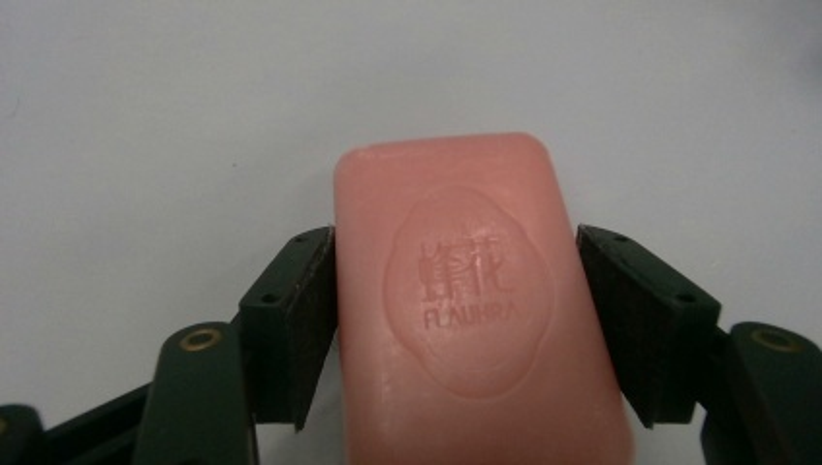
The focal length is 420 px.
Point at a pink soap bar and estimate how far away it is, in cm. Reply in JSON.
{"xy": [481, 382], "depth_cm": 6.9}
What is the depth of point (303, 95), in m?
0.139
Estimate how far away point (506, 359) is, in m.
0.070
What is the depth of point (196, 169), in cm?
12.8
